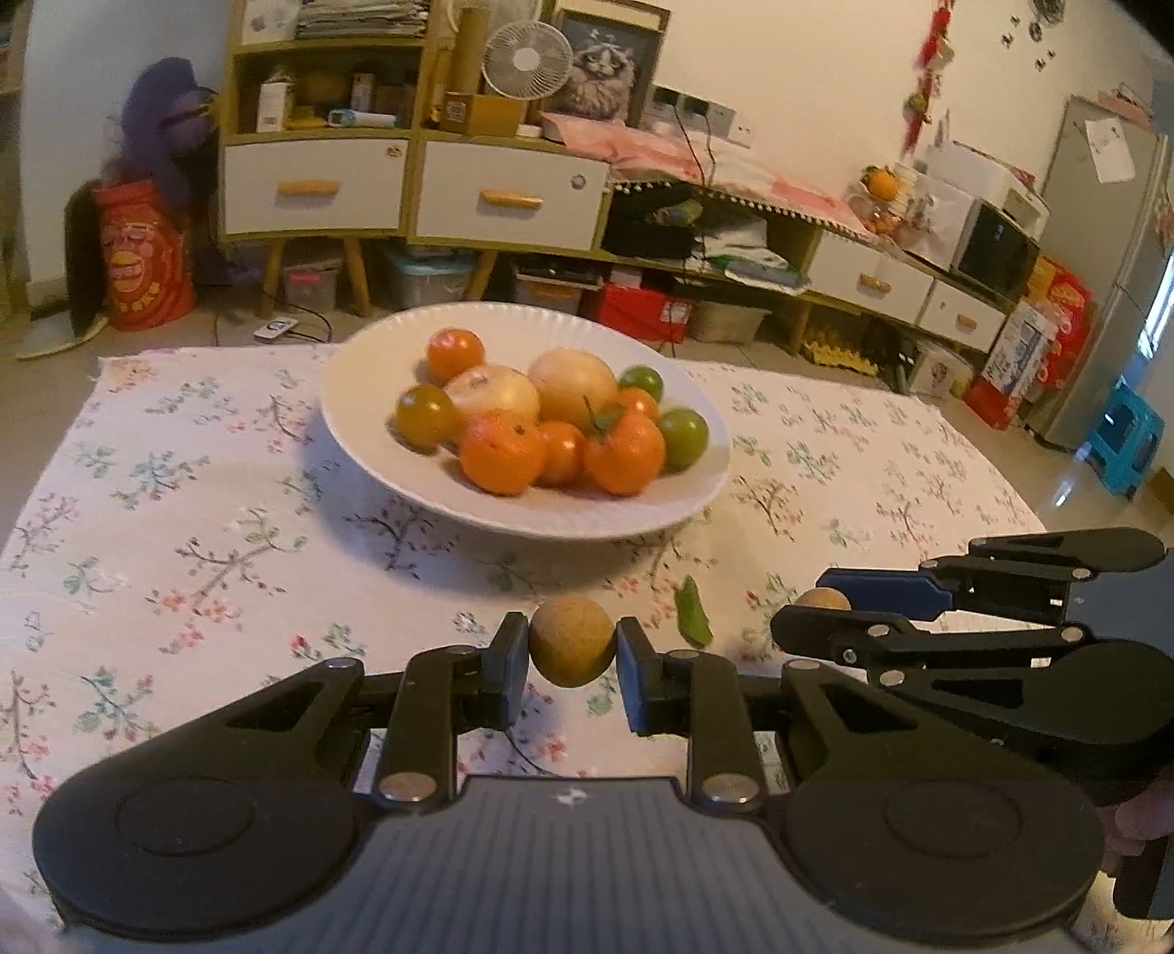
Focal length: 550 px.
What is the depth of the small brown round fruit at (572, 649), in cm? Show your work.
Real size: about 2.5 cm
Edge pixels: (572, 596), (572, 687)
Size in the image = 687 - 596 = 91 px
Distance from the camera = focal length * real size / size in the image = 550 * 2.5 / 91 = 15.1 cm
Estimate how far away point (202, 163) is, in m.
0.756
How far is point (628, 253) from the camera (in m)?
1.062
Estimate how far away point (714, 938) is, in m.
0.038
